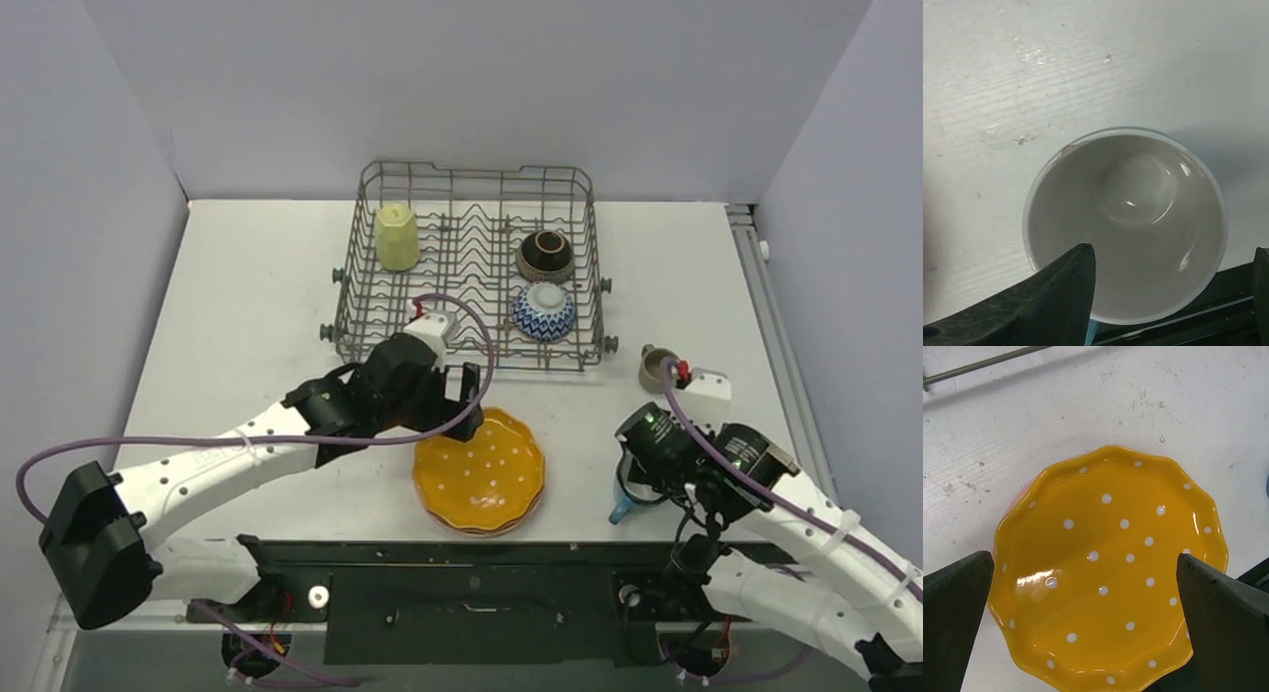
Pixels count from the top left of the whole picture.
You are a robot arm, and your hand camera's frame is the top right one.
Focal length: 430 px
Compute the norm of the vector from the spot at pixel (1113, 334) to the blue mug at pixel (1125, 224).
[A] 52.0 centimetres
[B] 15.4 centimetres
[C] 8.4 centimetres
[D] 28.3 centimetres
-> C
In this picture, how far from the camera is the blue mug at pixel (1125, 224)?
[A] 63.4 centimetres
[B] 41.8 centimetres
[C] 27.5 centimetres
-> C
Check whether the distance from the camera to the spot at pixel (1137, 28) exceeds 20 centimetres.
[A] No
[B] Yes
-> B
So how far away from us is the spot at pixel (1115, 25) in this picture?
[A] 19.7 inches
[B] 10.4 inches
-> B
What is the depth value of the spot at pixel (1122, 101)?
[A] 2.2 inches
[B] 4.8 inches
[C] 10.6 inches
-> C
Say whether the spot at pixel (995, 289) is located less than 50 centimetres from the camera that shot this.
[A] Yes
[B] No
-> A
